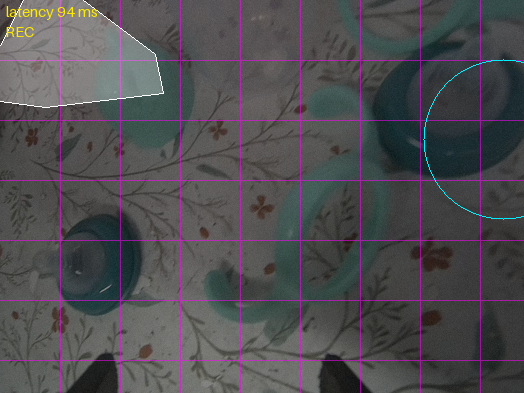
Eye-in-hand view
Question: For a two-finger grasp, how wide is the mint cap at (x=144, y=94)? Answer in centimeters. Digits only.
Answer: 6.9

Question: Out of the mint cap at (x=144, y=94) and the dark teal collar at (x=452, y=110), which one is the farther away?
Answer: mint cap

